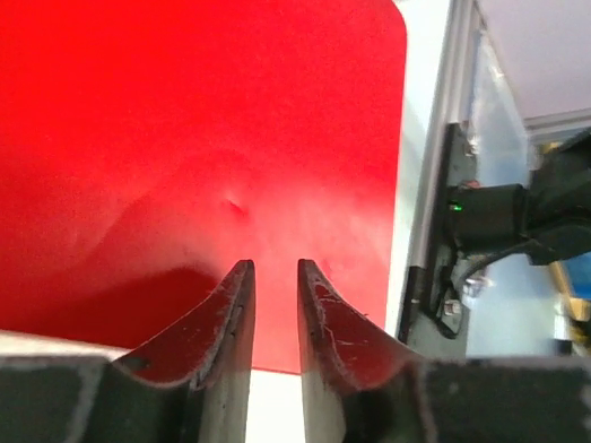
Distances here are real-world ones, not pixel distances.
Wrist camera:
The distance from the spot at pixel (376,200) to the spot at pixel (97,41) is 5.8 inches.
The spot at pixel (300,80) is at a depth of 7.6 inches.
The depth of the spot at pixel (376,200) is 9.3 inches.
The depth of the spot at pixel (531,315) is 27.4 inches.
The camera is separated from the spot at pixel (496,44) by 25.7 inches.
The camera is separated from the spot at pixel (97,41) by 4.9 inches.
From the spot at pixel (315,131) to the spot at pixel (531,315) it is 24.3 inches.
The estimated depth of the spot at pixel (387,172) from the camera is 9.7 inches.
